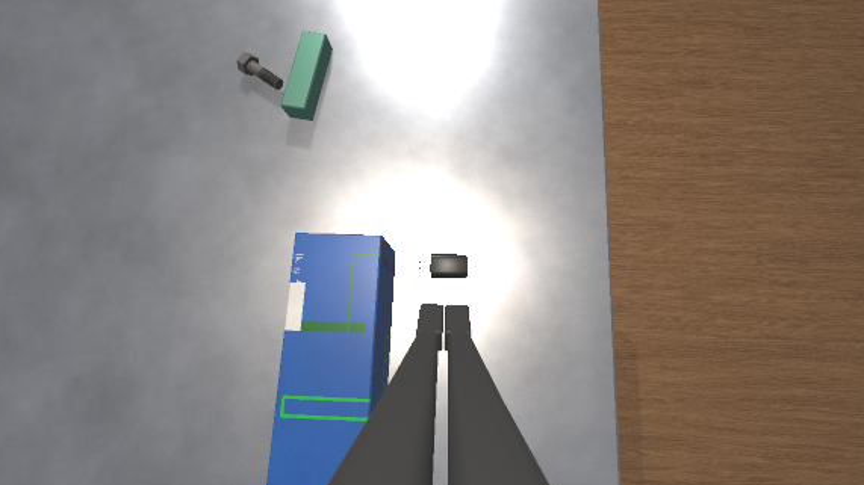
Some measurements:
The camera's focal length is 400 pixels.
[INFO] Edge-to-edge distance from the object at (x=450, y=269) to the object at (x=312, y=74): 11.7 centimetres
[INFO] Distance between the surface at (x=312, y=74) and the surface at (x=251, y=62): 4.7 centimetres
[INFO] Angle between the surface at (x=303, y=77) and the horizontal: 1°
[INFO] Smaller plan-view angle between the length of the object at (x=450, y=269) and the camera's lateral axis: 1°
